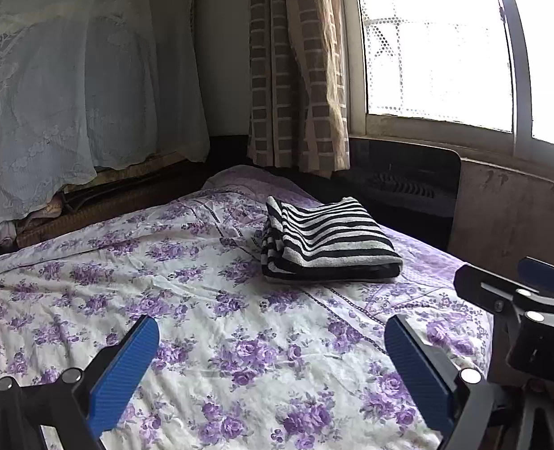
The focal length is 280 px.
> Distance of pixel column 392, row 341 relative to the bed @ column 51, row 270?
Options: 542 mm | 825 mm | 234 mm | 356 mm
542 mm
> depth of the bed @ column 51, row 270
Options: 375 mm | 191 mm
375 mm
> camera to pixel column 444, row 126 longer than camera to pixel column 281, row 217?
Options: No | Yes
Yes
> How much farther from the camera is pixel column 128, row 160 than pixel column 253, row 305?
Options: 100 mm | 198 mm | 391 mm
391 mm
> Checking: how far is pixel column 281, row 342 from my camera right now?
Options: 272 mm | 441 mm | 715 mm | 1160 mm
272 mm
> What's the camera's distance to pixel column 392, row 341?
Options: 14 mm | 26 mm | 51 mm | 97 mm
97 mm
> What depth does the camera see pixel column 440, row 225 at?
Options: 304 mm | 635 mm
635 mm
